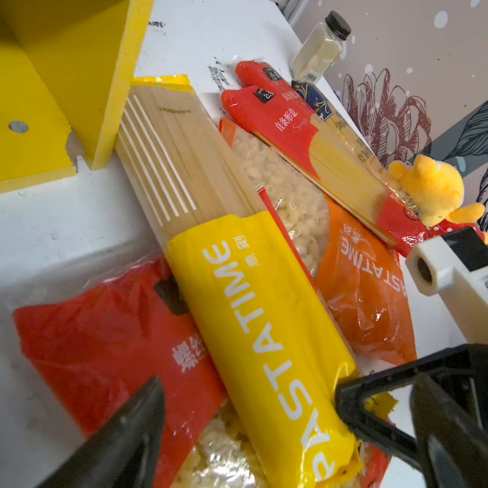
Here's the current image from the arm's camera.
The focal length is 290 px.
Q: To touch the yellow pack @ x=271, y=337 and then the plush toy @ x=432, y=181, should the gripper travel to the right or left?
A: Right.
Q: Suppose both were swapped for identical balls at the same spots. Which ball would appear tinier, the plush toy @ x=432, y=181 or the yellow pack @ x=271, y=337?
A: The plush toy.
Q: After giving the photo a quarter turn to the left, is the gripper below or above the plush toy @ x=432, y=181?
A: Below.
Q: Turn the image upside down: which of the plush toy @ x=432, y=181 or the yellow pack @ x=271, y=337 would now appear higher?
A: The yellow pack.
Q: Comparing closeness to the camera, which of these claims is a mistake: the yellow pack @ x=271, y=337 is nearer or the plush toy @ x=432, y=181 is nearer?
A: The plush toy is nearer.
